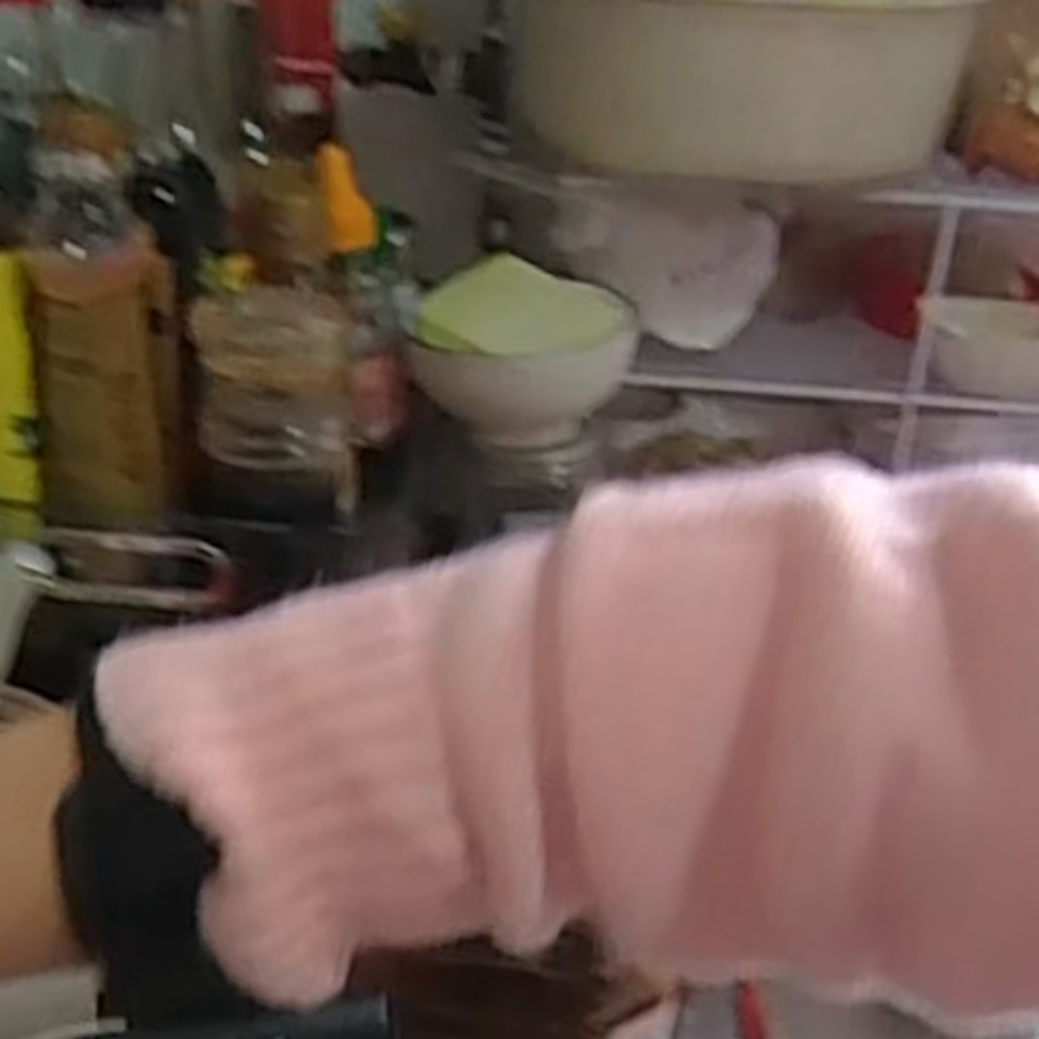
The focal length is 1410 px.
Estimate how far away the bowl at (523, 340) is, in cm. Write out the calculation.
Edge pixels: (409, 352), (637, 352)
Actual span ≈ 11.5 cm
Span in pixels = 637 − 409 = 228 px
Distance = focal length × actual span / span in pixels = 1410 × 11.5 / 228 = 71.1 cm
